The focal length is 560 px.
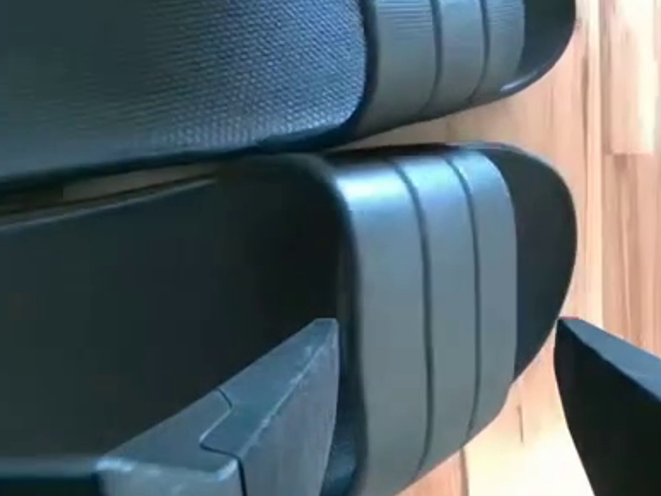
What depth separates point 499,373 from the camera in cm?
16.7

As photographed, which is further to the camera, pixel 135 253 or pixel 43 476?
pixel 135 253

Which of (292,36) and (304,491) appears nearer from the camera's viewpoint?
(304,491)

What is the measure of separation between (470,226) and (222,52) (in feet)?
0.258

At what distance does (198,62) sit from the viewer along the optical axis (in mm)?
136

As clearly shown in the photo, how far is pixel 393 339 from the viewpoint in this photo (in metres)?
0.139

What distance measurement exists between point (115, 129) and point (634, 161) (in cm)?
24.4

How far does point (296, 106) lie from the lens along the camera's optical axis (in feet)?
0.477

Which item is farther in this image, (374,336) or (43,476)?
(374,336)

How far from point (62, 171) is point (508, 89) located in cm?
15.5

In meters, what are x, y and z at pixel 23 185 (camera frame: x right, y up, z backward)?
(-0.066, 0.014, -0.129)

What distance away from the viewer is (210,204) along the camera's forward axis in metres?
0.149

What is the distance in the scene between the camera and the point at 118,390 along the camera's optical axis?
144mm

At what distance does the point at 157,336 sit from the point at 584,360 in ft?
0.342

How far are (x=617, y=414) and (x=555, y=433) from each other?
191mm

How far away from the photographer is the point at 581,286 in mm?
250

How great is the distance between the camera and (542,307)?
21.1cm

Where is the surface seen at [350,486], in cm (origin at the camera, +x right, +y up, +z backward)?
(0.6, -6.0, -14.0)

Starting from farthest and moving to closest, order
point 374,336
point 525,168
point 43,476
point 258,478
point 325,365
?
point 525,168 > point 374,336 > point 325,365 > point 258,478 > point 43,476

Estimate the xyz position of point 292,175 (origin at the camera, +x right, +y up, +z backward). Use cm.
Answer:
(-0.9, 1.8, -14.2)

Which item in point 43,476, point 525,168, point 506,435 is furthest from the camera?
point 506,435

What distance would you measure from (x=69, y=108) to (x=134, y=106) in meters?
0.013

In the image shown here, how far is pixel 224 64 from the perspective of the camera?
0.138 meters
